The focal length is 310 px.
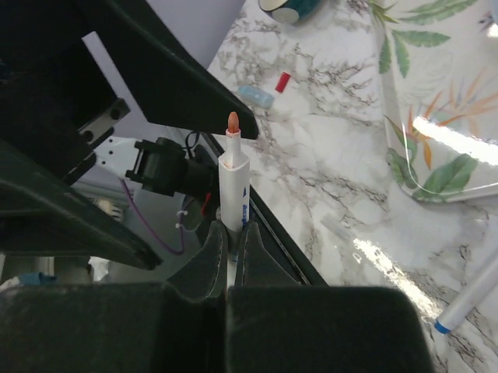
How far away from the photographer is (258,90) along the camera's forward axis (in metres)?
0.518

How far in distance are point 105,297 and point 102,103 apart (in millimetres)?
164

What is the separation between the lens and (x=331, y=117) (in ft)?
1.325

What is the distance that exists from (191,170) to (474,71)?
1.313 feet

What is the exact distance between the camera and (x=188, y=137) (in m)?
0.680

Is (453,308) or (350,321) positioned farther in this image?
(453,308)

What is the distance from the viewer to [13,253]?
0.125 meters

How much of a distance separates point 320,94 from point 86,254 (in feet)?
1.271

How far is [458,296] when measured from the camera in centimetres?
25.2

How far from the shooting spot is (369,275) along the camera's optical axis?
12.50 inches

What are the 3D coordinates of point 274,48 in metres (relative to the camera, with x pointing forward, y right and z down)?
(0.535, 0.041, -0.246)

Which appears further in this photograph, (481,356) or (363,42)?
(363,42)

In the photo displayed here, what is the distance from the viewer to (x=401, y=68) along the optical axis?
0.343 metres

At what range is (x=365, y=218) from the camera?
1.099ft

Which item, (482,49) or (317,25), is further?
(317,25)

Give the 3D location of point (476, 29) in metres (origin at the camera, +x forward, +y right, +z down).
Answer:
(0.293, 0.218, -0.154)

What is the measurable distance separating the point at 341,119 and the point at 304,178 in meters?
0.090
